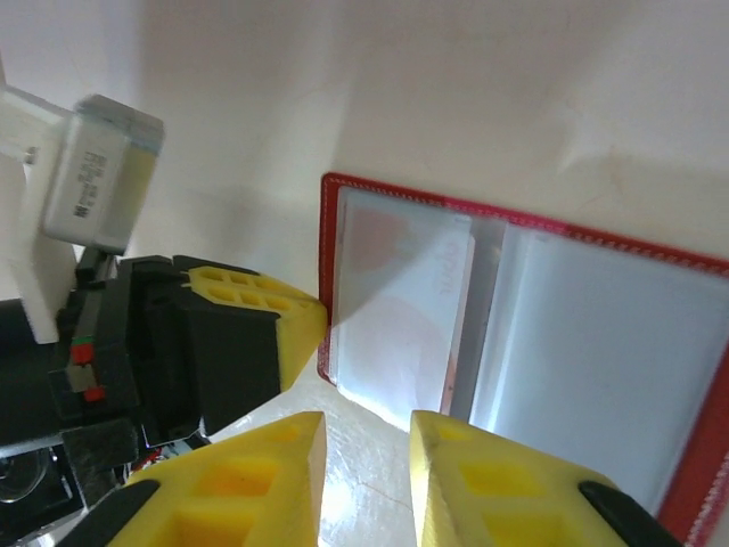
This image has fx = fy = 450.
depth at pixel x=277, y=220: 22.6 cm.
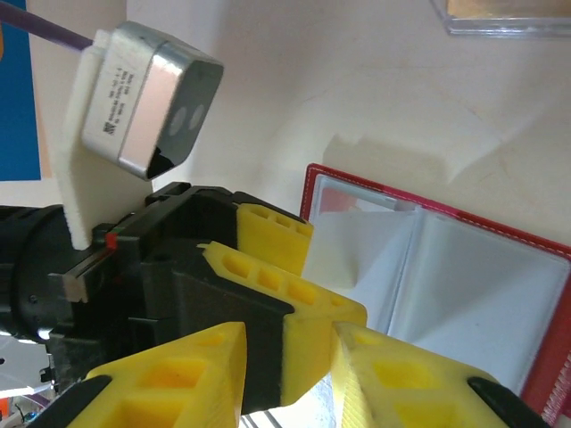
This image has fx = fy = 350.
depth at pixel x=436, y=87: 16.1 cm.
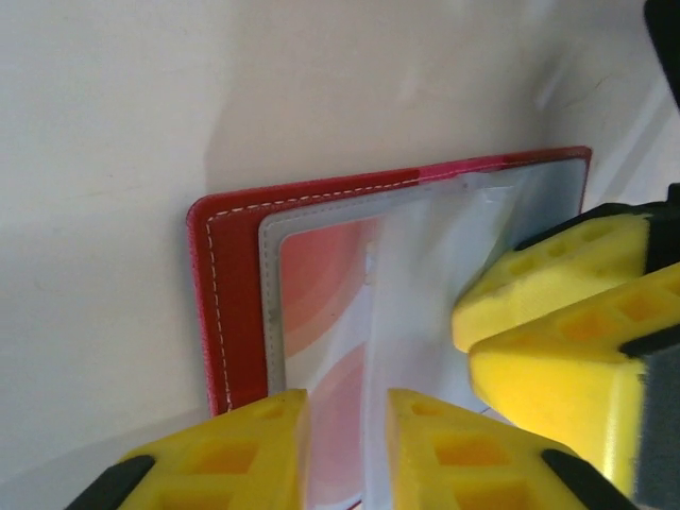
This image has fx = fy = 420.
depth at pixel x=351, y=119: 9.4 cm.
